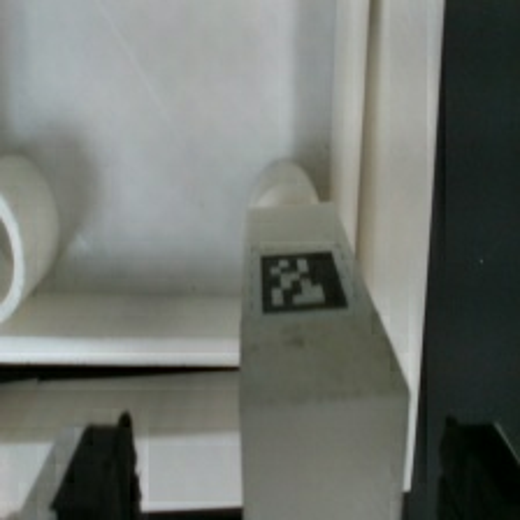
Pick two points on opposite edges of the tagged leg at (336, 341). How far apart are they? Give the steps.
True size ≈ 3.1 cm
Edge pixels: (242, 341), (388, 341)
Size in pixels = 388 − 242 = 146 px
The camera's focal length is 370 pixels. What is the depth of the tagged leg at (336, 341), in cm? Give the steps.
Distance = focal length × true size / size in pixels = 370 × 3.1 / 146 = 7.9 cm
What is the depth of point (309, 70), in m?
0.153
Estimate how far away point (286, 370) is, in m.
0.072
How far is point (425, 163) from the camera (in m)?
0.132
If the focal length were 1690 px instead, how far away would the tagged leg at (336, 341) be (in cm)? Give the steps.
Distance = focal length × true size / size in pixels = 1690 × 3.1 / 146 = 35.9 cm
